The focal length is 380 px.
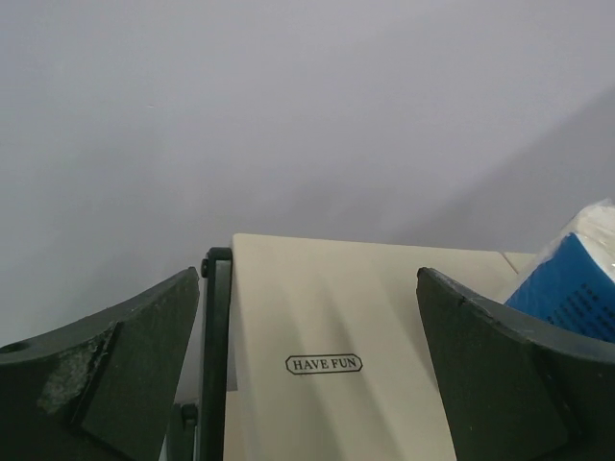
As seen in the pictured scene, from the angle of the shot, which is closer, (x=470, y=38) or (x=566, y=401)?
(x=566, y=401)

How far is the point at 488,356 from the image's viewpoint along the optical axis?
3.53 inches

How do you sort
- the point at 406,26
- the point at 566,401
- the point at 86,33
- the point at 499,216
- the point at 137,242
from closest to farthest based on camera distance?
the point at 566,401
the point at 86,33
the point at 406,26
the point at 137,242
the point at 499,216

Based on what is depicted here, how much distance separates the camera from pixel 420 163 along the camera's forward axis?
39.9 cm

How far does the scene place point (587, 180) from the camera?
20.79 inches

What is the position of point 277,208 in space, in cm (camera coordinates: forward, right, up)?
(37.7, -3.1, 2.1)

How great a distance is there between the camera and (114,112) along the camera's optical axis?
26.9cm

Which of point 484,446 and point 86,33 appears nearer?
point 484,446

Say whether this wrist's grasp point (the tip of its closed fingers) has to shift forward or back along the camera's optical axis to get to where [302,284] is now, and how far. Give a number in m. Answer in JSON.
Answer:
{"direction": "forward", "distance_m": 0.068}

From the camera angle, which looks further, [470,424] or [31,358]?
[470,424]

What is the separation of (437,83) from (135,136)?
0.867 ft

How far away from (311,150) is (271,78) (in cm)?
7.8

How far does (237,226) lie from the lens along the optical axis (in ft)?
1.228

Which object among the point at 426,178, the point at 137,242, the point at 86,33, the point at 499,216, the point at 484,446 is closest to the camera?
the point at 484,446

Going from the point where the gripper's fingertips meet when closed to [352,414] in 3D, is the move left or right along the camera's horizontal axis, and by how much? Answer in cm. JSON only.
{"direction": "right", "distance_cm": 2.1}

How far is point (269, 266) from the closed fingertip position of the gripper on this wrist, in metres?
0.074

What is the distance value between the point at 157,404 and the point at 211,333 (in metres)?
0.105

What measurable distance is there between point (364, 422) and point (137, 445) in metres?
0.099

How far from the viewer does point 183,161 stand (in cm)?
31.1

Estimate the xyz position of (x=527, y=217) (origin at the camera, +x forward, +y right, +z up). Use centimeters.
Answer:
(53.7, 32.0, 1.7)

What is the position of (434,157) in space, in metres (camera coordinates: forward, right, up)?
(0.400, 0.137, 0.077)

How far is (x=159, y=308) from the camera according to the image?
0.110 meters

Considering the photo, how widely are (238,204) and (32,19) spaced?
0.642 ft

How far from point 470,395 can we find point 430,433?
0.082 metres

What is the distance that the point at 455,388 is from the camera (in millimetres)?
110

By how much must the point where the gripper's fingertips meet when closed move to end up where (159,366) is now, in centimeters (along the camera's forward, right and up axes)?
(-3.8, -4.3, -2.4)

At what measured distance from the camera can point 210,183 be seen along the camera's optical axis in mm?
333
